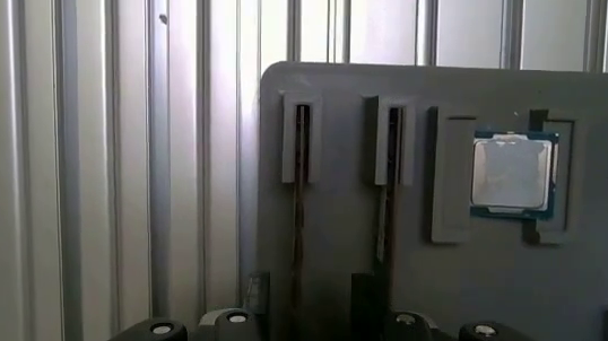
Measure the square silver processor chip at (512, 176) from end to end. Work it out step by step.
Actual span ≈ 3.5 cm
Opposite edges: (511, 215), (515, 133)
Span in the image = sqrt((515 - 511)^2 + (215 - 133)^2) = 82 px
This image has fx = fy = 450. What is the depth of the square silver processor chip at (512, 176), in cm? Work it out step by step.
Distance from the camera = focal length * actual span / span in the image = 450 * 3.5 / 82 = 19.2 cm
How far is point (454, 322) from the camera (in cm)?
20.1
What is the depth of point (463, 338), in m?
0.110
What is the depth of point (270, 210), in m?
0.192
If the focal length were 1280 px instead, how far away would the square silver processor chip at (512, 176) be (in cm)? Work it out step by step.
Distance from the camera = focal length * actual span / span in the image = 1280 * 3.5 / 82 = 54.6 cm
